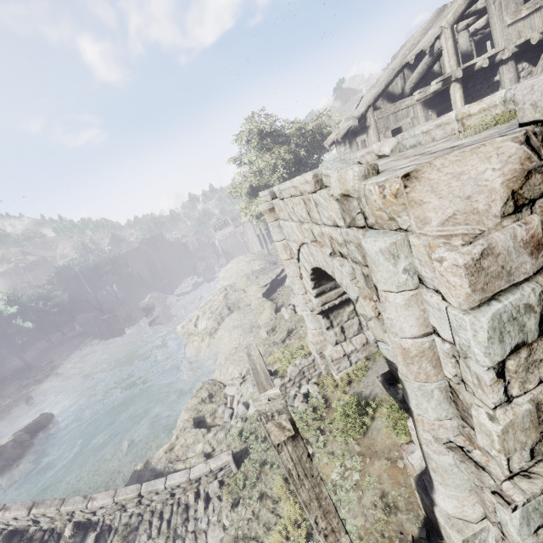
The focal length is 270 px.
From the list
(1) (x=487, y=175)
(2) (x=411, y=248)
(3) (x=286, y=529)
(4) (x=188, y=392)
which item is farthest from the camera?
(4) (x=188, y=392)

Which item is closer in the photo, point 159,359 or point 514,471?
point 514,471

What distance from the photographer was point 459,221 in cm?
233

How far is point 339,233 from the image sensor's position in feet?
14.4

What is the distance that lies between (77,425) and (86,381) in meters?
8.49

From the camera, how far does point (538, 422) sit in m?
2.89

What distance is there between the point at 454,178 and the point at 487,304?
3.80 ft

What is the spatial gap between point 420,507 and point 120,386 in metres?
24.5

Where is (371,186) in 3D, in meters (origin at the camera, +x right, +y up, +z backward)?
(1.11, 0.95, -3.02)

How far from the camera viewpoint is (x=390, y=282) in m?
3.04

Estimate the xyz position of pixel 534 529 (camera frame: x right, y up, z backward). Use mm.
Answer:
(3042, -2983, -3135)

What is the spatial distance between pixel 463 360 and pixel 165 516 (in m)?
9.52

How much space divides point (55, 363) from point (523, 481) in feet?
141

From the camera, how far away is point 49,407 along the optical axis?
2344cm

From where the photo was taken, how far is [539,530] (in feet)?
10.9

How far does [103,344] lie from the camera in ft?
121

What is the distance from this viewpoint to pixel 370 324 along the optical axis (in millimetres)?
4691

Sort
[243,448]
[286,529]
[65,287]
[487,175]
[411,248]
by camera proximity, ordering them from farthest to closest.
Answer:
[65,287] > [243,448] > [286,529] > [411,248] > [487,175]

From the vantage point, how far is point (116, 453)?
560 inches

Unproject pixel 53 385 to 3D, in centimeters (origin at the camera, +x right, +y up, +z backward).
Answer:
(-2186, -1146, -2727)

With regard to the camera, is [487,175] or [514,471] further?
[514,471]

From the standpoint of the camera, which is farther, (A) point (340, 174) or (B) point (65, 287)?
(B) point (65, 287)

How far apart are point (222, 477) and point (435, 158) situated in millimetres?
9994
